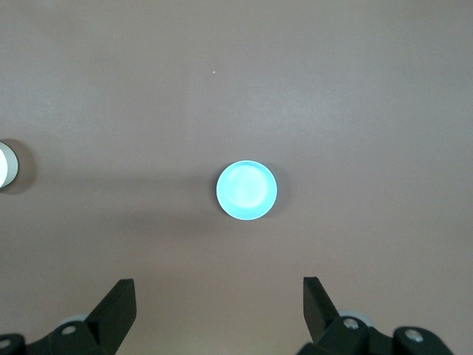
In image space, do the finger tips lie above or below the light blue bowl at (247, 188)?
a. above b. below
b
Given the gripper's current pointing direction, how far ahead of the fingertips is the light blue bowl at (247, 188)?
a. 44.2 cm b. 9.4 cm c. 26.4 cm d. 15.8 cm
a
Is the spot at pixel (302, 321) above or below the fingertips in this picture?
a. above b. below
b
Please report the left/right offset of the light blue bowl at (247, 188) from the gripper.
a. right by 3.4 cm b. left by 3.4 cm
a
